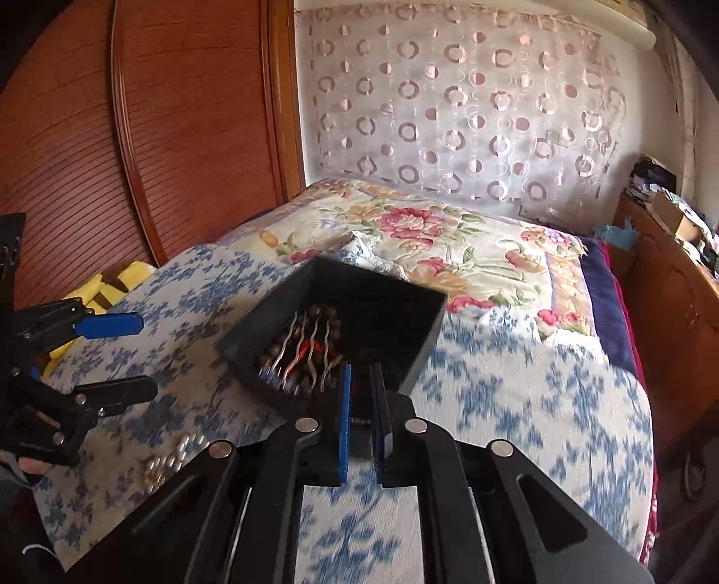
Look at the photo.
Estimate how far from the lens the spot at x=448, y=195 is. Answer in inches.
Approximately 72.4in
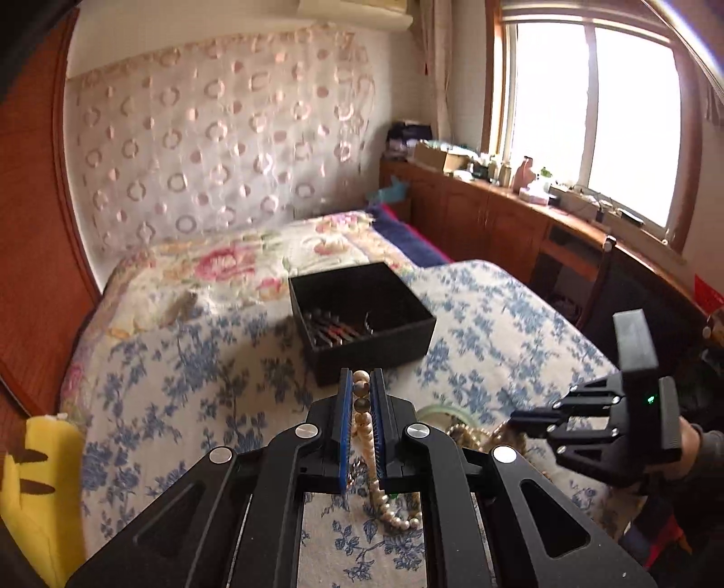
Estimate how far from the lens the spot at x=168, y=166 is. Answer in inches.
Approximately 54.2in
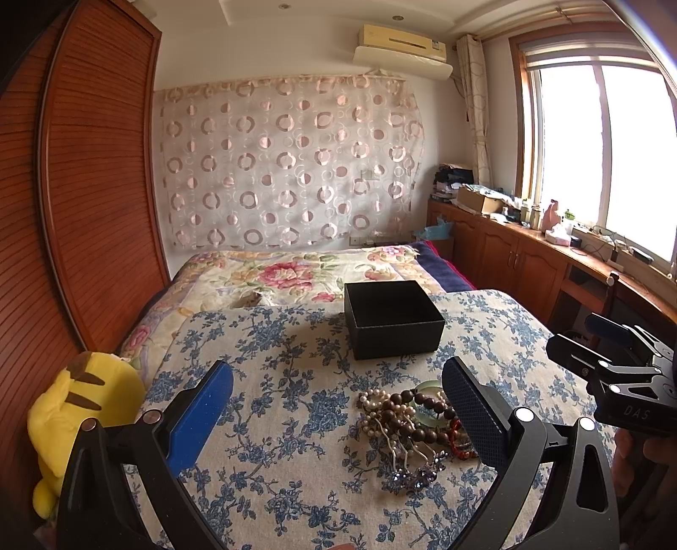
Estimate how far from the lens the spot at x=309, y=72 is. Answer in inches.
Approximately 62.7in
